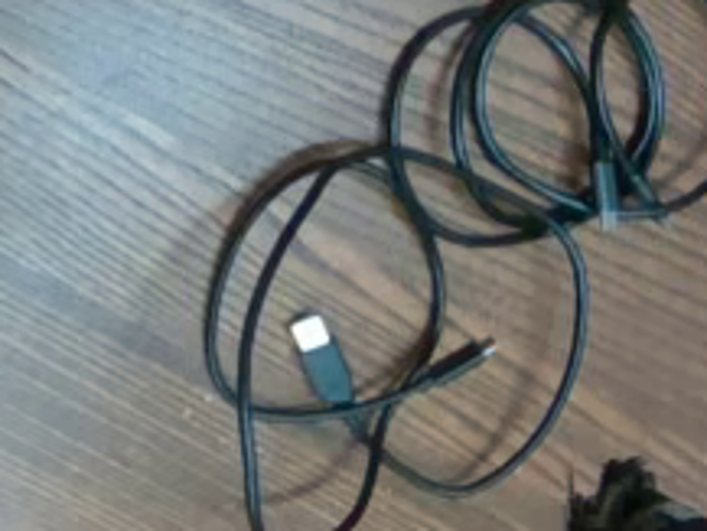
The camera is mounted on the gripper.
Input: Work out how far the spot at (535, 298) is from the camera's viewpoint. (Unit: millimetres) Answer in JSON.
Output: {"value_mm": 502}
Input: Please determine whether the spot at (360, 99) is closer to the camera than the spot at (636, 337). Answer in JSON.
Output: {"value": true}
Input: What is the Euclidean distance between the spot at (522, 223) and the spot at (503, 252)? (Unit: millimetres) Answer in JSON.
Output: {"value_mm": 15}
Input: Not the pixel distance, the real one: how far is the spot at (438, 213) from the spot at (379, 216)? (Unit: millimetres) Answer in JSON.
Output: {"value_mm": 27}
